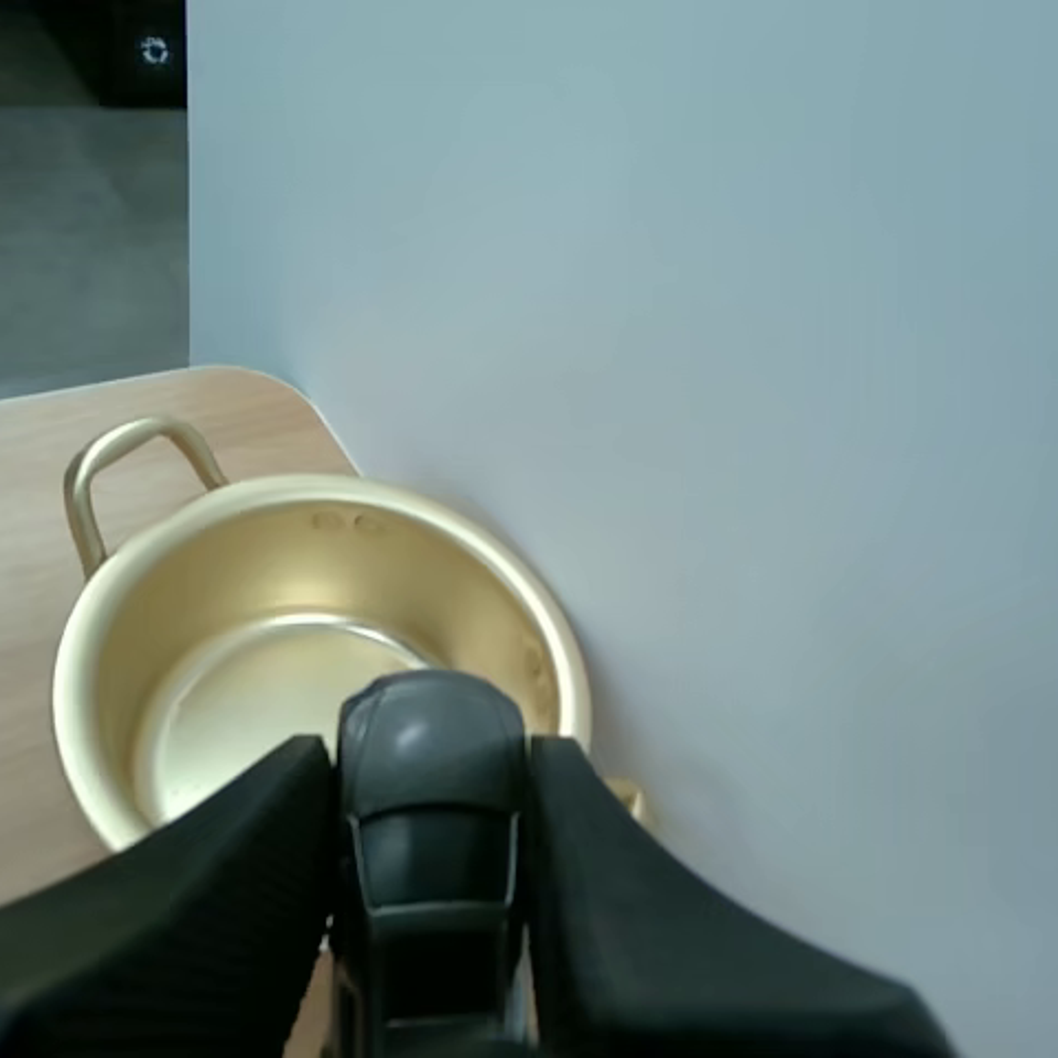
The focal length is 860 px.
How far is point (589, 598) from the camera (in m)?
0.30
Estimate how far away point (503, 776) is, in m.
0.11
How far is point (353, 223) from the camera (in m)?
0.36
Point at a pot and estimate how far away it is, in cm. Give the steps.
Location: (148, 640)
Opposite edges: (57, 651), (511, 550)
Span in the image = sqrt((511 - 57)**2 + (651 - 550)**2) = 465 px
Physical span ~ 15.3 cm
Depth = focal length * physical span / span in the image = 860 * 15.3 / 465 = 28.3 cm
